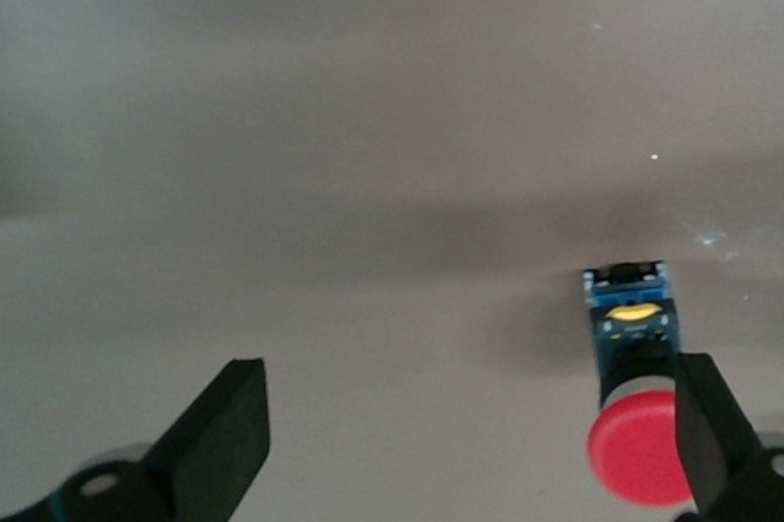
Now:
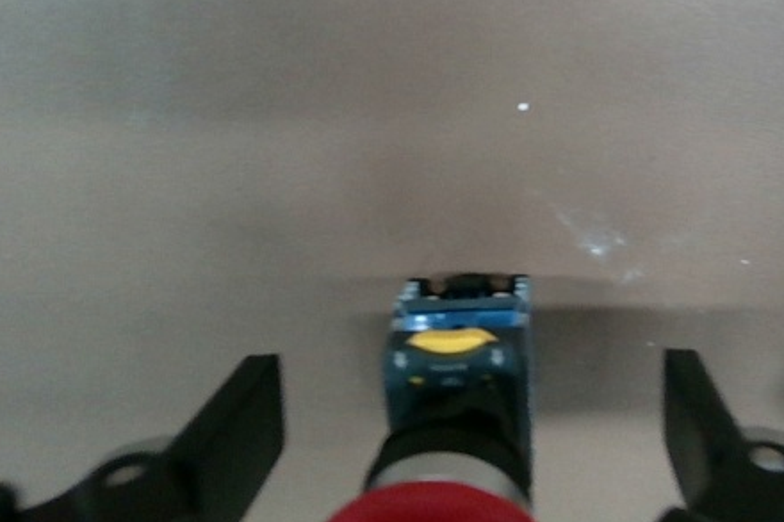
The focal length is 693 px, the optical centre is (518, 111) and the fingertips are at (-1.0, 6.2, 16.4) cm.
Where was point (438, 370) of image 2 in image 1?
[629, 330]
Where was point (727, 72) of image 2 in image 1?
out of view
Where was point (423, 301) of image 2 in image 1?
[602, 286]
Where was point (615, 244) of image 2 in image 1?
[719, 237]
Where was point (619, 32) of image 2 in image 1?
[714, 104]
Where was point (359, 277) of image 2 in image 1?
[550, 270]
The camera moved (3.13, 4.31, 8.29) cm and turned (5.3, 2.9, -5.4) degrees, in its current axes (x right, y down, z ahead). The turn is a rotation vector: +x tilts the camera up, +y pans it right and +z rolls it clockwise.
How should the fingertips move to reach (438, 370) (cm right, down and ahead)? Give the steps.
In image 1: (629, 330)
Lens distortion: small
Without the rotation = (629, 330) rotated by (-5.3, -2.9, 5.4) degrees = (572, 409)
Parallax in x = 572 - 438 = 134 px
Pixels from centre = 572 - 518 = 54 px
Depth = (focal length * move right - pixels from centre * move ahead) / parallax = (693 * 3.13 - 54 * 8.29) / 134 = (2169.09 - 447.66) / 134 = 1721.43 / 134 = 12.8 cm
Right of the camera = (x - centre x) * depth / focal length = (438 - 518) * 12.8 / 693 = -1.5 cm
Down from the camera = (y - centre y) * depth / focal length = (370 - 111) * 12.8 / 693 = 4.8 cm
From the fingertips = (right, down, depth) - fingertips = (-1.5, 4.8, 12.8) - (-1.0, 6.2, 16.4) = (-0.5, -1.4, -3.6) cm
Between the fingers? maybe
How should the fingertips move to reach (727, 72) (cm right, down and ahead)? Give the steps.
In image 1: out of view, so can't triangulate
Depth by eye ≈ 15.5 cm
Right of the camera = (x - centre x) * depth / focal length = (727 - 518) * 15.5 / 693 = 4.7 cm
Down from the camera = (y - centre y) * depth / focal length = (72 - 111) * 15.5 / 693 = -0.9 cm
From the fingertips = (right, down, depth) - fingertips = (4.7, -0.9, 15.5) - (-1.0, 6.2, 16.4) = (5.7, -7.1, -0.9) cm
Between the fingers? no
